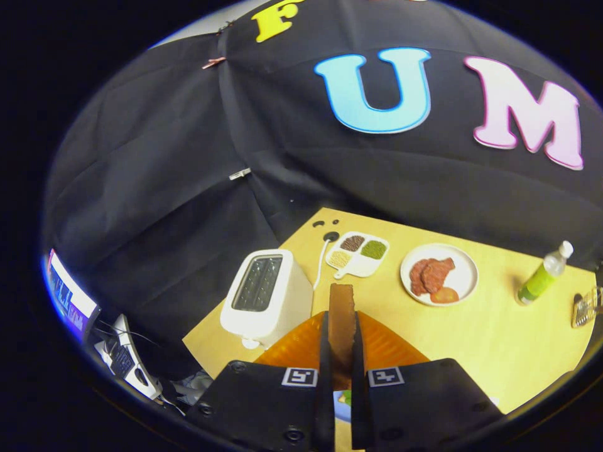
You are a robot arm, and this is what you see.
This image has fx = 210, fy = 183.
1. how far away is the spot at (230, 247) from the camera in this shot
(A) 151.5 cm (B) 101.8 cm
B
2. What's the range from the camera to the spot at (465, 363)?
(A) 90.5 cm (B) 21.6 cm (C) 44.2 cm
B
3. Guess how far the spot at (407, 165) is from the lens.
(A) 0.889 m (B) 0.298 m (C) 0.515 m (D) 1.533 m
C
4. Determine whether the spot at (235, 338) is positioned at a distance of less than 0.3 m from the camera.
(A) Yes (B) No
B
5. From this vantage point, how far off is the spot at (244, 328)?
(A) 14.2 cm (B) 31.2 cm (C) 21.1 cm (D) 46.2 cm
B
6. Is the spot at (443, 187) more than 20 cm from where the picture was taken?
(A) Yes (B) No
A
